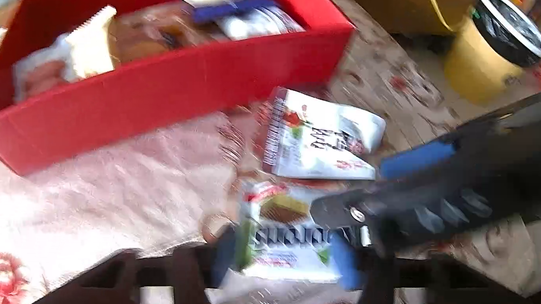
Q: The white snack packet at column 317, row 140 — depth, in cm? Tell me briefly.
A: About 21.2 cm.
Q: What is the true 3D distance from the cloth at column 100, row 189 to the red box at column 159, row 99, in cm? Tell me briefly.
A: Estimated: 7.7 cm.
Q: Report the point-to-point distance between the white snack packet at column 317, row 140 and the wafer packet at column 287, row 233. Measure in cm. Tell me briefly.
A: Roughly 7.4 cm in a straight line.
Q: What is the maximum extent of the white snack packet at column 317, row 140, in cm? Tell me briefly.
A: Approximately 8.9 cm.
